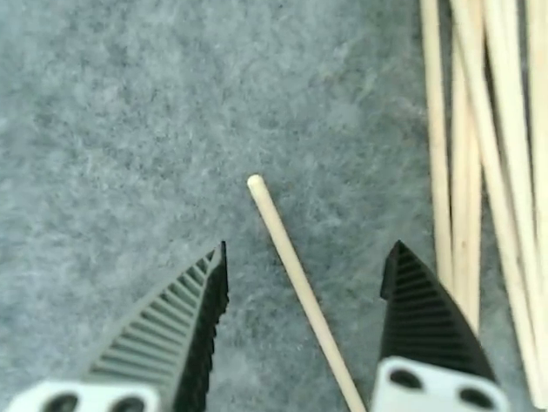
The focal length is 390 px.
1. Tell me how far into the scene pixel x=264, y=127 sits, measured from the camera. Give it in centimeters. Return JSON.
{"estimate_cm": 14.6}
2. Say how far pixel x=287, y=254 is from pixel x=264, y=127. Give it in centimeters. Return JSON.
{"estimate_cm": 5.0}
3. Where along the depth axis is pixel x=106, y=302, counting from the camera? Give it in centimeters. Return JSON.
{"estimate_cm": 15.6}
4. Report the depth value at pixel x=187, y=182. Give it in centimeters. Return JSON.
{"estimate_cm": 14.7}
